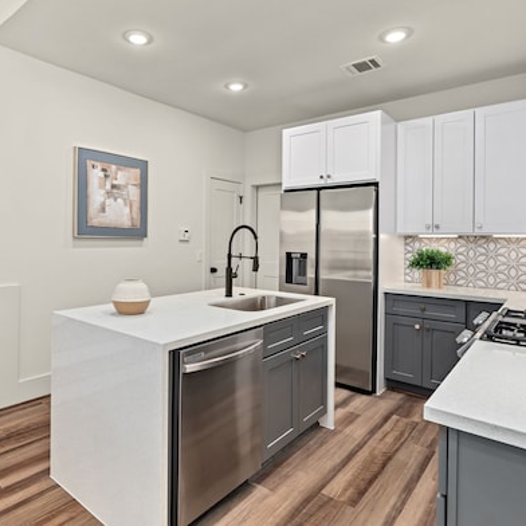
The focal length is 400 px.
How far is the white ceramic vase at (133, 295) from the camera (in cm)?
204.5
